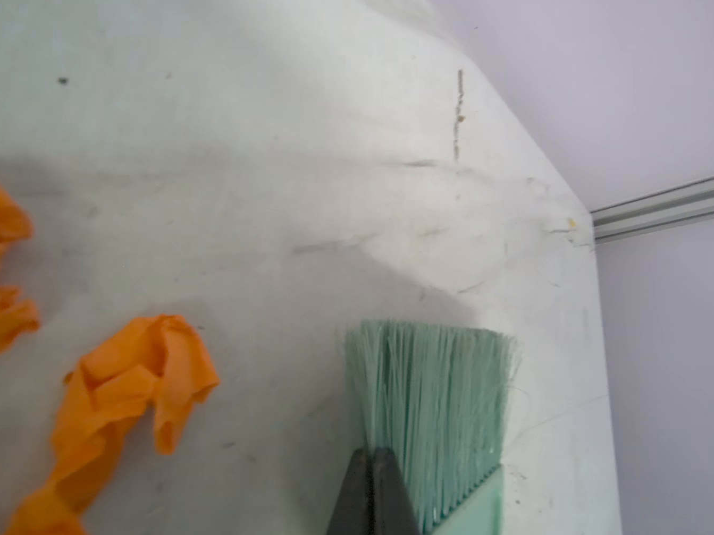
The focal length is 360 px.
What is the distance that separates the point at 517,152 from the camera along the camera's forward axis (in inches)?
11.20

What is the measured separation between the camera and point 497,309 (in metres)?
0.219

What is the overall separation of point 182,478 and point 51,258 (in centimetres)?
6.0

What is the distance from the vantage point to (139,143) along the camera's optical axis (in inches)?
4.09

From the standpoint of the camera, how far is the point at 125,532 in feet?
0.285

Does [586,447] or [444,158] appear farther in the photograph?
[586,447]

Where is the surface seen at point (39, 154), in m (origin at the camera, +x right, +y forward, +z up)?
(-0.075, 0.089, 0.025)

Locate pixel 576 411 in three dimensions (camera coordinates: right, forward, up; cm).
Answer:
(17.5, 27.6, -10.7)

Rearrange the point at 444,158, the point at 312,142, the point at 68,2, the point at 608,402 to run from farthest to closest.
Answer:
the point at 608,402, the point at 444,158, the point at 312,142, the point at 68,2

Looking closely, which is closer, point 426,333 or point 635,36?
point 426,333

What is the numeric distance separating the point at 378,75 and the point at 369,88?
0.041ft

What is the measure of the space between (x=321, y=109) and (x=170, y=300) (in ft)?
0.305

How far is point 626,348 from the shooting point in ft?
1.338

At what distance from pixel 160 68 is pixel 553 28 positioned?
0.281 metres

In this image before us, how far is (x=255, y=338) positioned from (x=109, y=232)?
4.7 cm

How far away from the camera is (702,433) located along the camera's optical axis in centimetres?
34.0

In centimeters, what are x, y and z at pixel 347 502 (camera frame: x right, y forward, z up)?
(-0.2, 7.2, -4.4)

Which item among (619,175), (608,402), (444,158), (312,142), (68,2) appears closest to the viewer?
(68,2)

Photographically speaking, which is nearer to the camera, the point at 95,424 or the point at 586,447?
the point at 95,424

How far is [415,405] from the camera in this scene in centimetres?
11.0

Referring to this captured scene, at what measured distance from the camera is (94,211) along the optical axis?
0.094 m

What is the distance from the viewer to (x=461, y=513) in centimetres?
12.6

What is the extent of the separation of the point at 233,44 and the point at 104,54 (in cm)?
4.2
